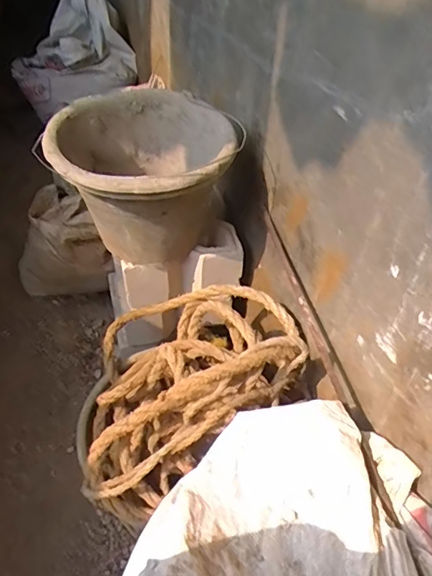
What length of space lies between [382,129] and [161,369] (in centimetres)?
37.2

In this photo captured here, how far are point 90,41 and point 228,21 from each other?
0.94 meters

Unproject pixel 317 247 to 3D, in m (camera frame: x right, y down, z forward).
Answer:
(0.131, -0.052, 0.617)

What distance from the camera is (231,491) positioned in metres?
0.45

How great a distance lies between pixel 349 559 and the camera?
1.352 feet

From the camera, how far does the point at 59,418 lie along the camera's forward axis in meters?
0.93

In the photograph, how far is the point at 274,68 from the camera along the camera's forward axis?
25.75 inches

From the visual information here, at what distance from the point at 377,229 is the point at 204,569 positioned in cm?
35.3

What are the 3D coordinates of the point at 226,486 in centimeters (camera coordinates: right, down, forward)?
(1.0, 18.7, 45.2)

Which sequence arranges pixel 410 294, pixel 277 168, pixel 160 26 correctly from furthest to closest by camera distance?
pixel 160 26 > pixel 277 168 > pixel 410 294

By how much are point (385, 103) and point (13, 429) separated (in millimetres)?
854

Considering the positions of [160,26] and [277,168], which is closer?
[277,168]

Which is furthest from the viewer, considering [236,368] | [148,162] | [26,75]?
[26,75]

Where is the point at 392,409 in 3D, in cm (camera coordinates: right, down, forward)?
(18.9, 13.0, 51.2)

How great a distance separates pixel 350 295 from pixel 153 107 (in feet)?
1.49

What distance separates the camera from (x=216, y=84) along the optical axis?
2.993 feet

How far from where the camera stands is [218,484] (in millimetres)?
451

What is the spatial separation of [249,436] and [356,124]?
33.7cm

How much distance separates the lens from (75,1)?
153.2 centimetres

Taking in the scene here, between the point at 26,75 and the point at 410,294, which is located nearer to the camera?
the point at 410,294

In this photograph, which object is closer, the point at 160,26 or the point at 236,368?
the point at 236,368

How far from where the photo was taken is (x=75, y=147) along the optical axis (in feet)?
2.48

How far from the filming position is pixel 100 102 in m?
0.75
